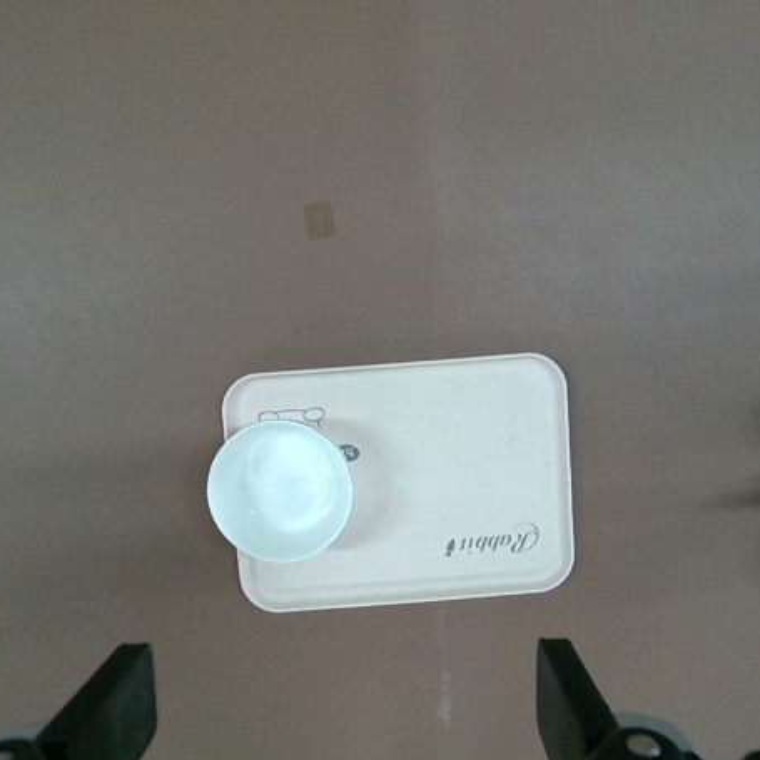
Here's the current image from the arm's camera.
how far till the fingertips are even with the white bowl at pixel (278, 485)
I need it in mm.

406 millimetres

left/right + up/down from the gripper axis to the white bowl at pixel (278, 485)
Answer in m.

0.089 metres left and 0.042 metres down

